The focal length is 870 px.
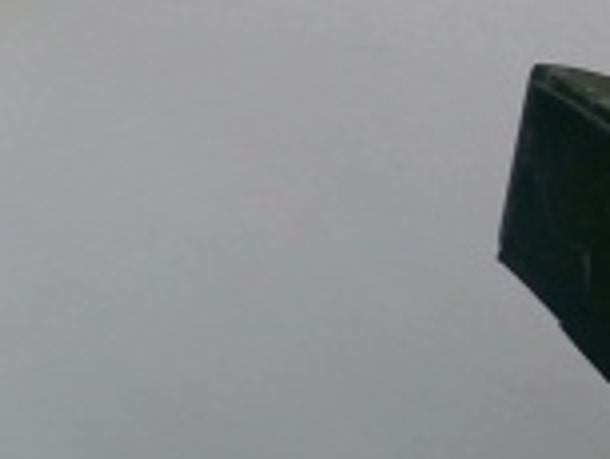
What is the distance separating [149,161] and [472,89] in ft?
0.333

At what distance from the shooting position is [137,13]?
312 millimetres

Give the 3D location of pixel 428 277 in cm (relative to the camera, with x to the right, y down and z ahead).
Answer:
(2.8, 1.1, 21.6)

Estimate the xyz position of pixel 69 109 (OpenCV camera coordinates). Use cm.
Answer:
(-7.4, -3.7, 26.4)

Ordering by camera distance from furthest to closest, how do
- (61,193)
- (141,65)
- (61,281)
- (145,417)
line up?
(141,65)
(61,193)
(61,281)
(145,417)

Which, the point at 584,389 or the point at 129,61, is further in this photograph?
the point at 129,61

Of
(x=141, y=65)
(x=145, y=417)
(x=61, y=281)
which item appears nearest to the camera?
(x=145, y=417)

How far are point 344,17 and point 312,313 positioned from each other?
141mm

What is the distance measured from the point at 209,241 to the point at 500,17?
147 mm

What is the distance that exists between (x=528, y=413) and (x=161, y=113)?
135mm

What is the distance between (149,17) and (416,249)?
0.474ft

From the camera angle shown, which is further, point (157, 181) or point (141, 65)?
point (141, 65)

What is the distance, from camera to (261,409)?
0.612ft

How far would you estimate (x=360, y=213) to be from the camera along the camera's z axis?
0.761 ft

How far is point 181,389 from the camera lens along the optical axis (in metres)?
0.189

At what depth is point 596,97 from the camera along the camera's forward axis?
98 mm

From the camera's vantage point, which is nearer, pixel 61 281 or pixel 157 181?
pixel 61 281

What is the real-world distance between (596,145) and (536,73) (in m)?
0.014

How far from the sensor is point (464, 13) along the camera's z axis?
0.312m

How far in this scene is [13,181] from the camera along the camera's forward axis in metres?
0.238

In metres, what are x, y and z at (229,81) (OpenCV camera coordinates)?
(-0.025, -0.047, 0.277)

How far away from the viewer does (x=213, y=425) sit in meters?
0.182

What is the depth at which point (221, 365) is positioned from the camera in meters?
0.194
